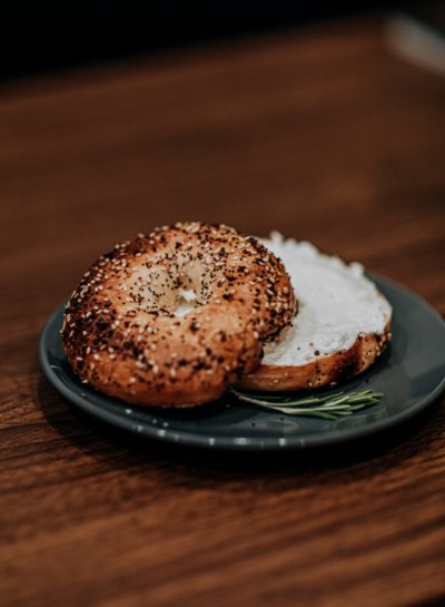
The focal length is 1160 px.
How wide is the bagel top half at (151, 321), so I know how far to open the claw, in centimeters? About 10.6 cm, judging by the image.
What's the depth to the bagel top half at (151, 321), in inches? Around 20.6 in.
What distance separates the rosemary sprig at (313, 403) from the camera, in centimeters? I'd say 52.7 cm.
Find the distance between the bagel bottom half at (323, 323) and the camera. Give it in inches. Maybe 22.5 in.
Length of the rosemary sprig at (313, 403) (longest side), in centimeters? close to 6.7 cm
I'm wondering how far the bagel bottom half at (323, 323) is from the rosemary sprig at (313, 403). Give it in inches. It's about 2.2 in.
